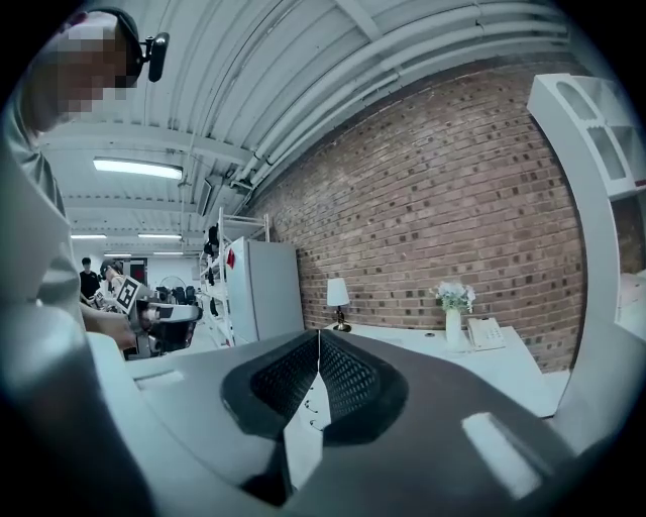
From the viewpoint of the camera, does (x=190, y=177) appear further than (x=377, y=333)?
Yes

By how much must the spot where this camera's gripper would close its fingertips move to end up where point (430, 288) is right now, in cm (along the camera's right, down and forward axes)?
(65.0, 14.0, 68.7)

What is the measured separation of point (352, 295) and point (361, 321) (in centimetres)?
21.7

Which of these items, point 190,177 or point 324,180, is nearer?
point 324,180

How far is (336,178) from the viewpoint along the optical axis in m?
1.247

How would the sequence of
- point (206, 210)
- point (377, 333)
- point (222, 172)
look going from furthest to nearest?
point (206, 210), point (222, 172), point (377, 333)

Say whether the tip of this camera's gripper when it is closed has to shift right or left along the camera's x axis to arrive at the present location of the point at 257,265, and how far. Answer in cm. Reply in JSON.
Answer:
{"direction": "left", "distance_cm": 52.6}

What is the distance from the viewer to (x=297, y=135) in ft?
4.073

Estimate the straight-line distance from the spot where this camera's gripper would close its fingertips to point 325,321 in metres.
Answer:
1.363

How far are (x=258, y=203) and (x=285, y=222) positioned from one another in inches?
35.42

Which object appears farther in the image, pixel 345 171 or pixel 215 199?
pixel 215 199

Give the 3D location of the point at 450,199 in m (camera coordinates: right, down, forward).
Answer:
(0.740, -0.330, 0.701)

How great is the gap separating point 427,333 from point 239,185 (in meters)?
2.642

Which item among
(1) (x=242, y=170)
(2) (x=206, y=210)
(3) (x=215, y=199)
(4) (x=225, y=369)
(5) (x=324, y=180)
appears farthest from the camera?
(2) (x=206, y=210)

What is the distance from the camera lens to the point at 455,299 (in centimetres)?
52.5

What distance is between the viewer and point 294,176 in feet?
5.424

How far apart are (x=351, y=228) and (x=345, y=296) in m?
0.516

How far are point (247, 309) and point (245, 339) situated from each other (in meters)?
0.330

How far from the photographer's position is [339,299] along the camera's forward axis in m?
1.003

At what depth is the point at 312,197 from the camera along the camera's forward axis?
1450 millimetres

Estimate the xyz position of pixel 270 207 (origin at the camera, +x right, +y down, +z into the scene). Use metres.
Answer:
(-0.744, -0.681, 2.010)

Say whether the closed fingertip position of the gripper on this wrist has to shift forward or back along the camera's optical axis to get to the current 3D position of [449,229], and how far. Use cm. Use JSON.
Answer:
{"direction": "forward", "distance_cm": 61.2}

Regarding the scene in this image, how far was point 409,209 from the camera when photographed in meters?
0.872

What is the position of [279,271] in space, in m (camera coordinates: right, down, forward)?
(-0.397, 0.135, 1.334)

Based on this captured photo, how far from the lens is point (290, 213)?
1691mm

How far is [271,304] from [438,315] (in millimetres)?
1219

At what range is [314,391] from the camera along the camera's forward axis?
457 mm
